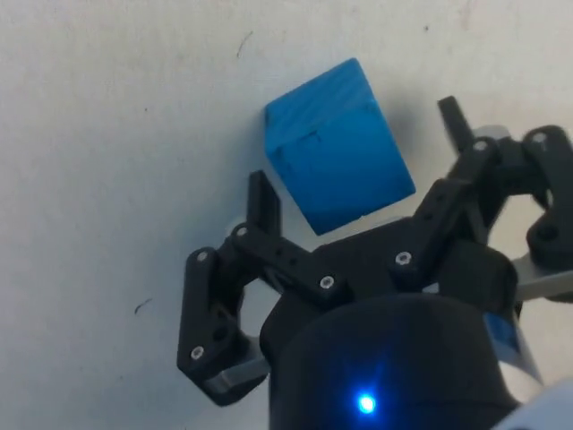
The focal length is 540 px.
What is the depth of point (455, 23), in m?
0.245
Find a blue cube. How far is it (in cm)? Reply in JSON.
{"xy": [333, 152], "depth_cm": 21.8}
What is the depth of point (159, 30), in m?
0.243
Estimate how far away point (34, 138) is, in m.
0.271
